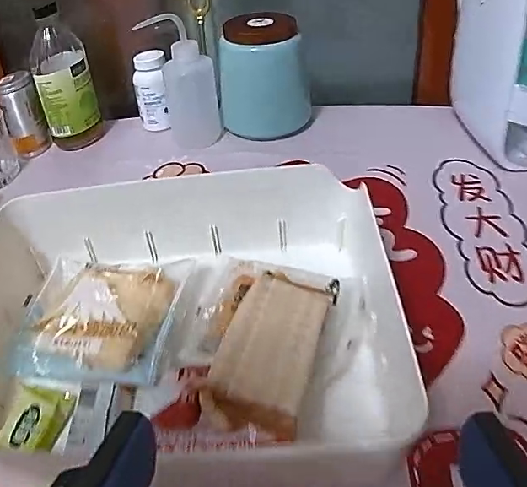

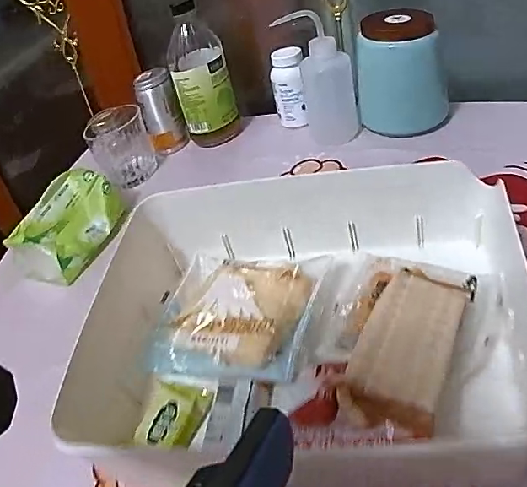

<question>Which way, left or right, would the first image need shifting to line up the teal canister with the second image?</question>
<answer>right</answer>
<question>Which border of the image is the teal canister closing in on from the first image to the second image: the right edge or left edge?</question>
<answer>right edge</answer>
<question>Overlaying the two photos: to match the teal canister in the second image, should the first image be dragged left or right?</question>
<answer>right</answer>
